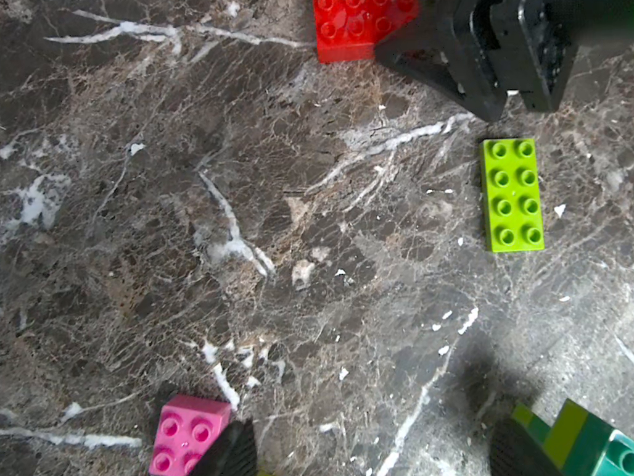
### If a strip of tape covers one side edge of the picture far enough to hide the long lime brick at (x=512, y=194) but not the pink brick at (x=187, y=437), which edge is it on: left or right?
right

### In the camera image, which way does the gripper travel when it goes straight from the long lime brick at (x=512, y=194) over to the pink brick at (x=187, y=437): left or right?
left

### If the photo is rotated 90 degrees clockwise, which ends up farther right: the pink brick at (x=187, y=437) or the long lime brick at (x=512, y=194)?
the long lime brick

